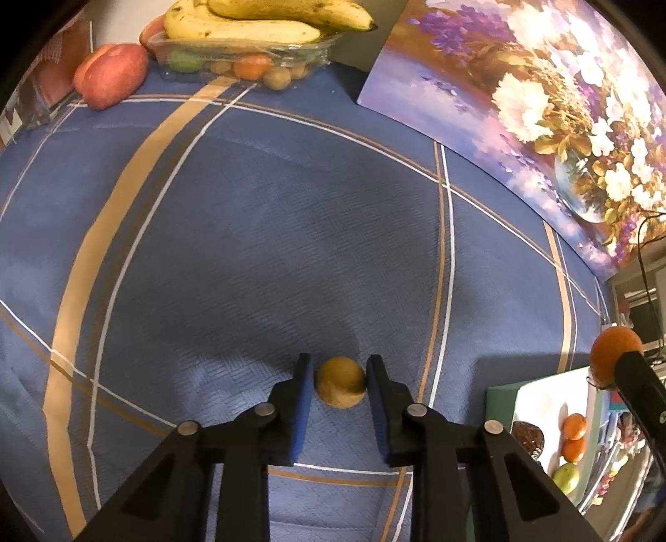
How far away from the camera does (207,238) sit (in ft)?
0.419

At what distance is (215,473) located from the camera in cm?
9.7

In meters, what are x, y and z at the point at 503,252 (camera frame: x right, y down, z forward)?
(0.156, -0.038, 0.201)

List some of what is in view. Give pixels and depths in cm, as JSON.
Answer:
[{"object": "blue tablecloth", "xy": [249, 250], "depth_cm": 13.3}, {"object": "small round yellow-brown fruit", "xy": [340, 382], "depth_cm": 11.3}]

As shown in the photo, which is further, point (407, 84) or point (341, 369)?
point (407, 84)

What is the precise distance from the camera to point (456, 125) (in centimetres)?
19.8

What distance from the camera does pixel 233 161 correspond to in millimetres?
144

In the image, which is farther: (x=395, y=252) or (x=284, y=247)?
(x=395, y=252)

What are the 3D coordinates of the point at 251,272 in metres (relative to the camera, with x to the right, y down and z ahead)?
(-0.046, -0.011, 0.131)

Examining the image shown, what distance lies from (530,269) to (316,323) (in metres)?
0.231

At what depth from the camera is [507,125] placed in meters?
0.178

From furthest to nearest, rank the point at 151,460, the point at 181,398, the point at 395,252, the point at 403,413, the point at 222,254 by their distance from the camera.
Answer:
the point at 395,252 → the point at 222,254 → the point at 181,398 → the point at 403,413 → the point at 151,460

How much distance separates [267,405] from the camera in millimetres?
81

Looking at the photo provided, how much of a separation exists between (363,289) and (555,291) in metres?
0.254

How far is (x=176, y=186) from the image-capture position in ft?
0.420

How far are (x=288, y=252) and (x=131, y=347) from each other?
104mm

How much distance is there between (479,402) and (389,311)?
0.102 m

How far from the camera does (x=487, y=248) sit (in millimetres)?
192
